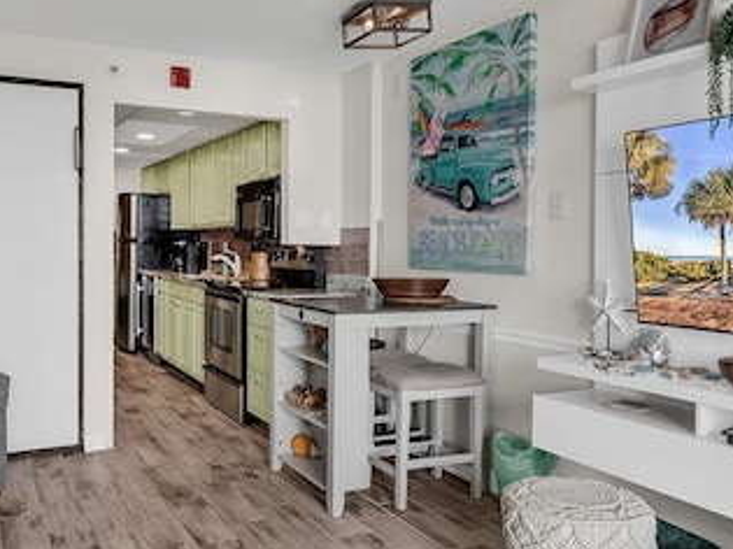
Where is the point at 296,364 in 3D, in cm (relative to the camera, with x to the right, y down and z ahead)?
(-41, 49, 386)

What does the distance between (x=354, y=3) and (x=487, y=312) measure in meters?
1.62

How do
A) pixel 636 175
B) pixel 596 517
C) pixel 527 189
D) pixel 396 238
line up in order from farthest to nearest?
pixel 396 238 → pixel 527 189 → pixel 636 175 → pixel 596 517

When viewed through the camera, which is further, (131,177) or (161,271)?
(131,177)

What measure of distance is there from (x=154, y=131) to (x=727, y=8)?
4.31m

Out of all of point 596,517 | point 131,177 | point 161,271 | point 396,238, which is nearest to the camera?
point 596,517

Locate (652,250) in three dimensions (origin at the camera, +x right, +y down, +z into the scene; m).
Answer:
(1.02, -0.10, 2.76)

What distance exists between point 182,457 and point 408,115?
2.36 m

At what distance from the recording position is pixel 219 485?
3491 mm

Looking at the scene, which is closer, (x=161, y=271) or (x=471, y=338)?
(x=471, y=338)

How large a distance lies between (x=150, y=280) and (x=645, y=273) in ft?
17.0

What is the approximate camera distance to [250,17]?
3.43 metres

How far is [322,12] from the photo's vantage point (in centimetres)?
341

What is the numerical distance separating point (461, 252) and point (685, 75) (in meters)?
1.39

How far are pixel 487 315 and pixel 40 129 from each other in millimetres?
2570

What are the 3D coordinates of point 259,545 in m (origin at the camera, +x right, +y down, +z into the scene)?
(-0.45, 1.08, 2.83)

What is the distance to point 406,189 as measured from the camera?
4186 mm

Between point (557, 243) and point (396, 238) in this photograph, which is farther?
point (396, 238)

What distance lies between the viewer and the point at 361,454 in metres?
3.33

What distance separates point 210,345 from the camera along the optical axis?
5177 mm

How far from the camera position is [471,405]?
3619 mm

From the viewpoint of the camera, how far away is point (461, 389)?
3.43m

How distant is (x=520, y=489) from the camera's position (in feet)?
7.69
